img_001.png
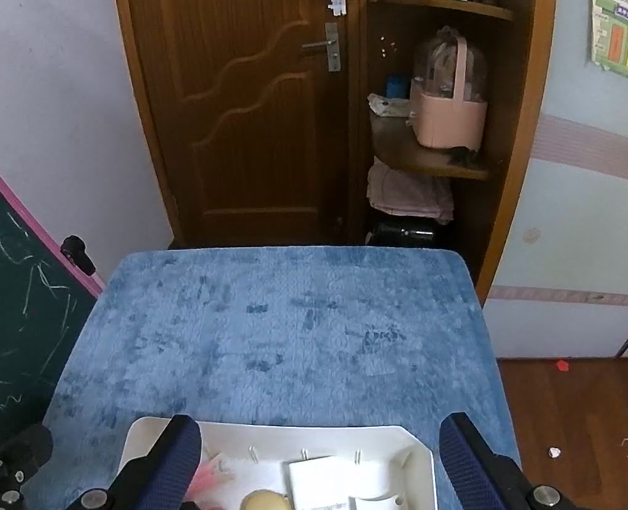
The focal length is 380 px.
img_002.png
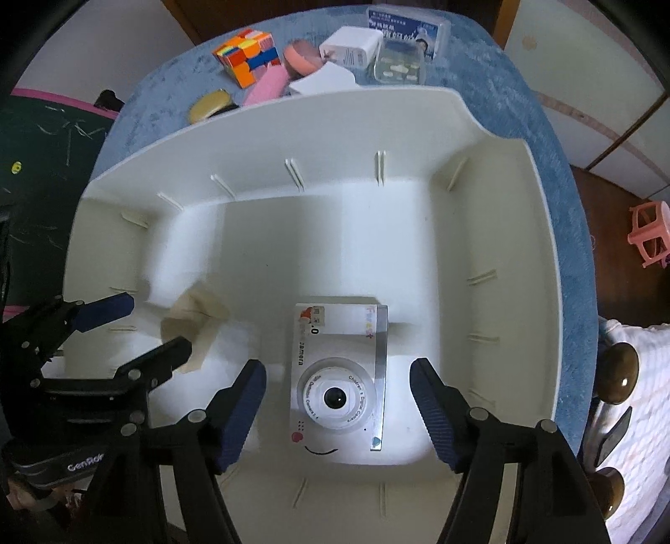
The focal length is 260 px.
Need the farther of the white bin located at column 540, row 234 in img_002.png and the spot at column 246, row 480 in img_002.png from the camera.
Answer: the spot at column 246, row 480 in img_002.png
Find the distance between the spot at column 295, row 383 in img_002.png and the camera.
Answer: around 142 millimetres
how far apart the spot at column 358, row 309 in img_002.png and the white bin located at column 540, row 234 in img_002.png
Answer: around 103 millimetres
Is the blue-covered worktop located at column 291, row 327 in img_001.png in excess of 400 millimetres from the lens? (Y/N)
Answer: Y
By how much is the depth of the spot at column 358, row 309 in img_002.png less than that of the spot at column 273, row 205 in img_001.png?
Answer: 1486 millimetres
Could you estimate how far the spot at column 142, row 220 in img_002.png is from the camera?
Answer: around 191 millimetres
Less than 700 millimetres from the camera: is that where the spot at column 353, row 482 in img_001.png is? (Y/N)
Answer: Y
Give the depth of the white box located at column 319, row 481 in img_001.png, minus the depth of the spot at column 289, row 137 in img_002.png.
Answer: 234 millimetres
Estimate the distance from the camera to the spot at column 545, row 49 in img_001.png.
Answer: around 574 millimetres
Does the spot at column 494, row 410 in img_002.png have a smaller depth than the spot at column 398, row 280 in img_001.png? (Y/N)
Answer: Y
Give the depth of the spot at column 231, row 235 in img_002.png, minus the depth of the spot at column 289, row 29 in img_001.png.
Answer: -979 millimetres
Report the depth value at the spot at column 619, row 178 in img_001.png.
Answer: around 723 millimetres
